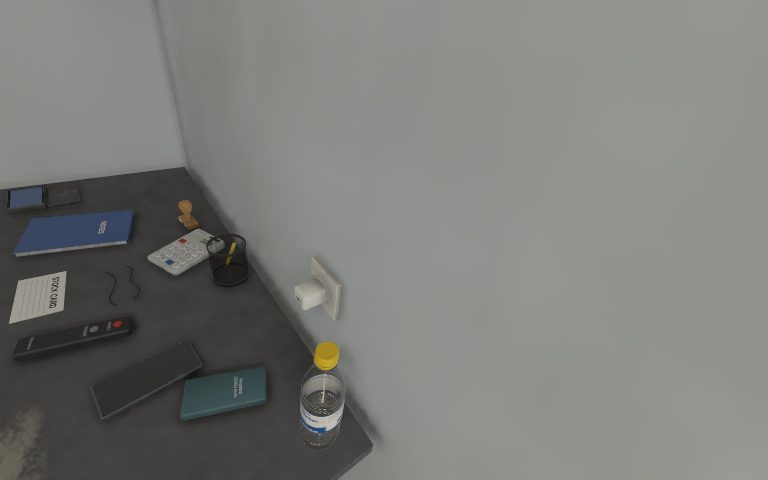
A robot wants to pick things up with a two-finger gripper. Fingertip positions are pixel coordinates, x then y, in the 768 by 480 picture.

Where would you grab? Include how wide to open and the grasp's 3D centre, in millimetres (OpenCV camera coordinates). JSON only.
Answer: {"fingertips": [[229, 418], [230, 370]], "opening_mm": 87, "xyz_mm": [-266, 265, 572]}

